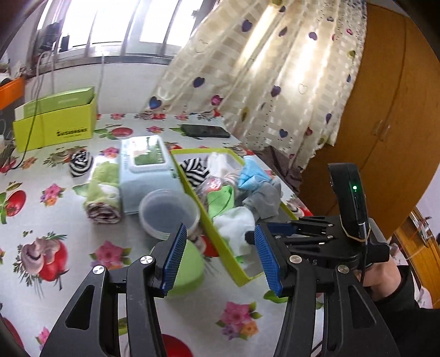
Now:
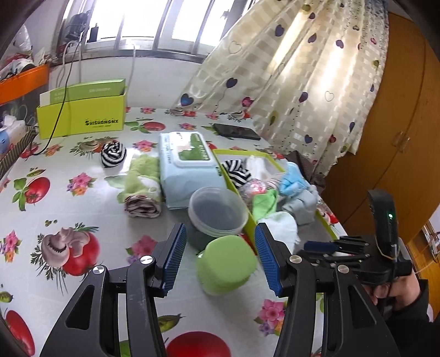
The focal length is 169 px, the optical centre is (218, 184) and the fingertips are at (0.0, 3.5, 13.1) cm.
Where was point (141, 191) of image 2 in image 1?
[101, 198]
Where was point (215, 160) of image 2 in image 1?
[171, 162]
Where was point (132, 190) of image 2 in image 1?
[93, 198]
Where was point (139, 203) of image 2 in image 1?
[99, 210]
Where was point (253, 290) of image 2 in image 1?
[214, 292]
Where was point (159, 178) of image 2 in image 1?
[118, 184]
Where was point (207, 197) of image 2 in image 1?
[158, 200]
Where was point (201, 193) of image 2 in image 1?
[153, 197]
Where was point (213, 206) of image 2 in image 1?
[163, 208]
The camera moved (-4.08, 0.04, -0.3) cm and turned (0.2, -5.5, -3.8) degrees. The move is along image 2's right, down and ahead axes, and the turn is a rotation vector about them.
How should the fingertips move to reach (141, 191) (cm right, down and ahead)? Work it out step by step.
Match in image 1: (101, 198)
Lens distortion: too large to triangulate
Estimated depth: about 20.7 cm
Right of the camera: about -10.1 cm
Down from the camera: about 0.9 cm
From the fingertips = (right, down, depth) - fingertips = (-10.1, 0.9, 20.7) - (0.0, 3.5, 13.1) = (-10.1, -2.6, 7.6) cm
Between the fingers? no
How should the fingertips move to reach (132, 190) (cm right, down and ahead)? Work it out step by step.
Match in image 1: (93, 198)
Lens distortion: too large to triangulate
Estimated depth: about 20.4 cm
Right of the camera: about -11.4 cm
Down from the camera: about 0.8 cm
From the fingertips = (right, down, depth) - fingertips = (-11.4, 0.8, 20.4) - (0.0, 3.5, 13.1) = (-11.4, -2.7, 7.3) cm
Between the fingers? no
